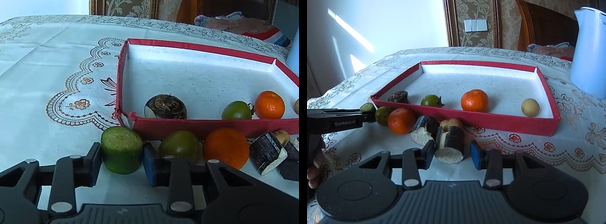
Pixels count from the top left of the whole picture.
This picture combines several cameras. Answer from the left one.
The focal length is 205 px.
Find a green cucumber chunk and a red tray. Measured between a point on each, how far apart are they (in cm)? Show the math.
Green cucumber chunk: pixel (121, 153), depth ~ 13.7 cm
Red tray: pixel (187, 125), depth ~ 16.6 cm
Offset in the image plane ~ 5.8 cm
Depth offset = 16.6 - 13.7 = 2.9 cm
Straight-line distance = sqrt(offset in the image plane**2 + depth offset**2) = sqrt(5.8**2 + 2.9**2) = 6.5 cm
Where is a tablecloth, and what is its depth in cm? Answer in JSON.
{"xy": [15, 86], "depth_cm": 25.5}
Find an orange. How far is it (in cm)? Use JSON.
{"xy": [226, 151], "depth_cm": 14.4}
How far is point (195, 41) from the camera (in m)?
0.458
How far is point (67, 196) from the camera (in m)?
0.066
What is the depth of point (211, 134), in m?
0.161
